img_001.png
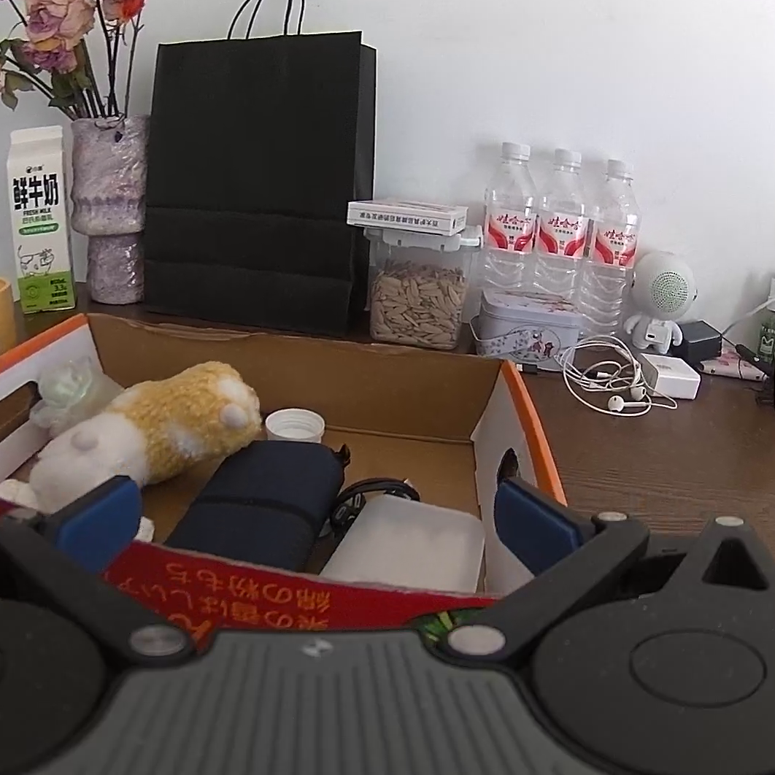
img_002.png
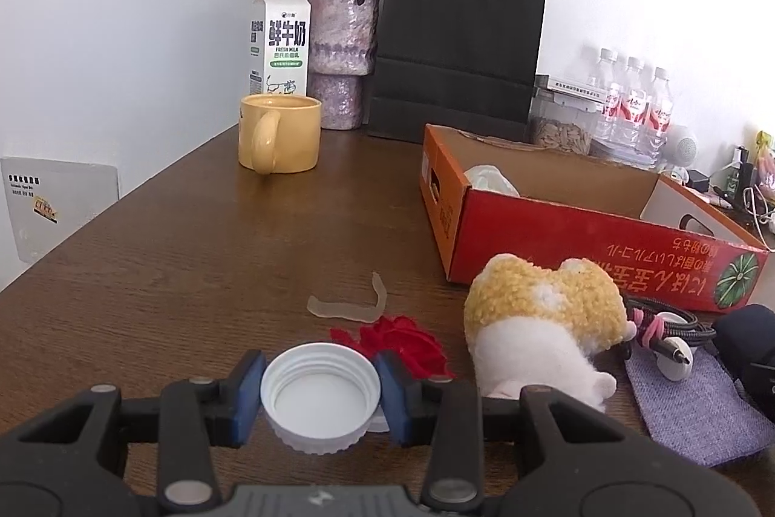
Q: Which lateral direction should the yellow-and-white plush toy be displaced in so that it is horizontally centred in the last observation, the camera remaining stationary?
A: left
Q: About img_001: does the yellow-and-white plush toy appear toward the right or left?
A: left
